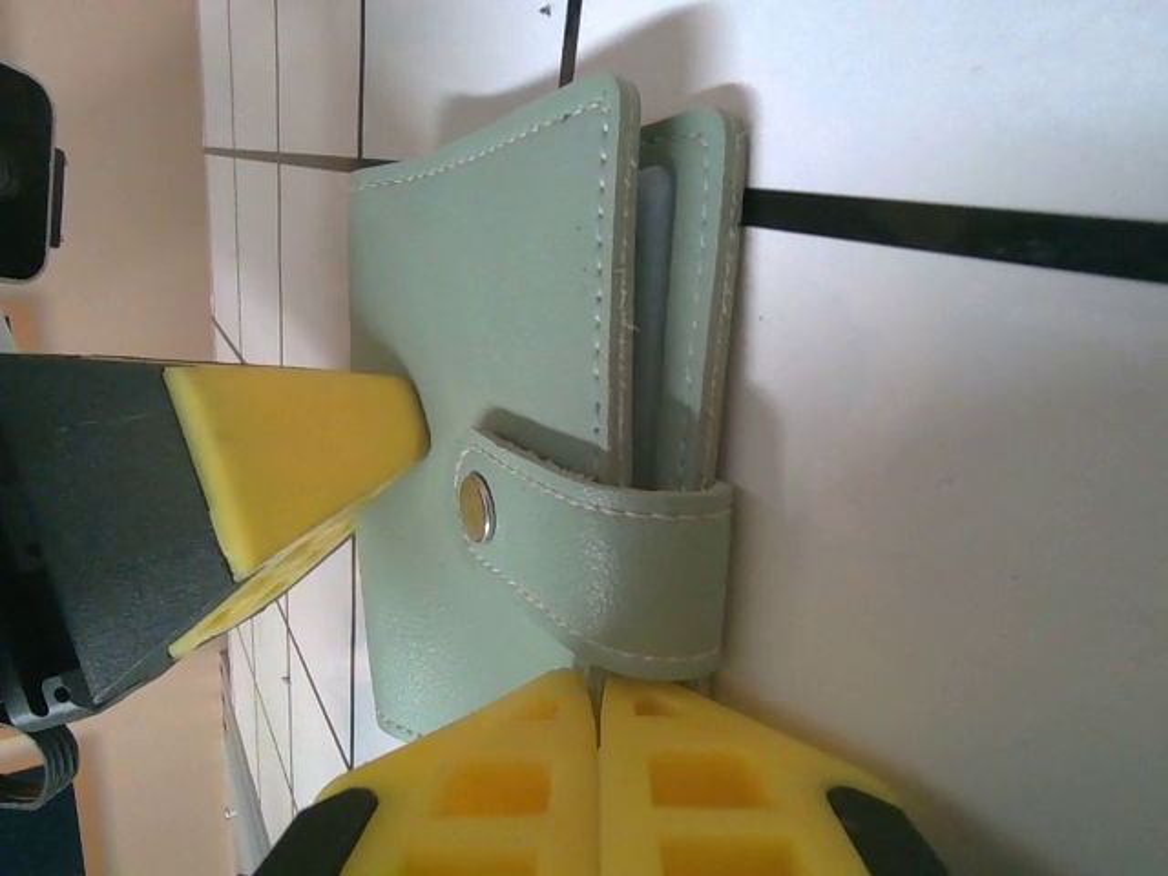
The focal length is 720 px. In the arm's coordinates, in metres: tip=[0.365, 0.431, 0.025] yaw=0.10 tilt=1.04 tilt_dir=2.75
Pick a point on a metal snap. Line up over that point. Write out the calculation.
Metal snap: pixel (477, 508)
Where the gripper would land: (659, 694)
Offset right in the image ≈ -0.014 m
Offset up in the image ≈ 0.027 m
Image right, in the arm's axes = (cos(yaw), sin(yaw)) = (cos(0.10), sin(0.10)) = (0.995, 0.100)
Image up, in the arm's axes = (-sin(yaw), cos(yaw)) = (-0.100, 0.995)
Move = offset right × image right + offset up × image up = -0.014 × (0.995, 0.100) + 0.027 × (-0.100, 0.995) = (-0.017, 0.025) m
Target = tip + move = (0.365, 0.431) + (-0.017, 0.025) = (0.348, 0.456) m
Distance to move = √((-0.017)² + 0.025²) = 0.030 m
Lined up to begin with (within 0.02 m)? 0.030 ≥ 0.02, so no
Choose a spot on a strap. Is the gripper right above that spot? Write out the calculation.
Strap: pixel (603, 550)
Where the gripper would land: (659, 694)
Offset right in the image ≈ 0.011 m (as if seen from straight overhead; perspective puts the point's pixel left of the landing spot)
Offset up in the image ≈ 0.024 m
Image right, in the arm's axes = (cos(yaw), sin(yaw)) = (cos(0.10), sin(0.10)) = (0.995, 0.100)
Image up, in the arm's axes = (-sin(yaw), cos(yaw)) = (-0.100, 0.995)
Move = offset right × image right + offset up × image up = 0.011 × (0.995, 0.100) + 0.024 × (-0.100, 0.995) = (0.009, 0.025) m
Target = tip + move = (0.365, 0.431) + (0.009, 0.025) = (0.374, 0.456) m
Distance to move = √(0.009² + 0.025²) = 0.027 m
Lined up (within 0.02 m)? 0.027 ≥ 0.02, so no
